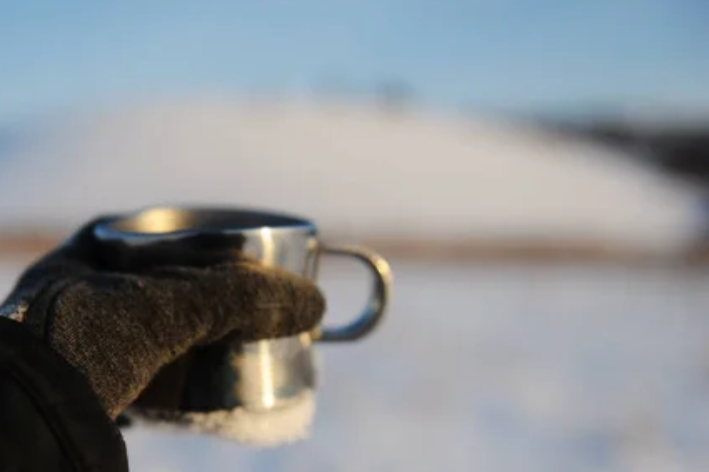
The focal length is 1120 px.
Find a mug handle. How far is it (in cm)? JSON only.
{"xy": [374, 296], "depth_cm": 49.5}
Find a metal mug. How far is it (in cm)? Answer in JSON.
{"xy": [237, 361], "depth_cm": 44.0}
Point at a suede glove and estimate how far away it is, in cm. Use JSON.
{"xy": [150, 311], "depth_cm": 40.4}
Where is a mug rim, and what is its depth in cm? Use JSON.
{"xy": [194, 214], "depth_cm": 50.7}
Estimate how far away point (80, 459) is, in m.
0.33
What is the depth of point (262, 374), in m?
0.45
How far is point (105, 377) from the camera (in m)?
0.38
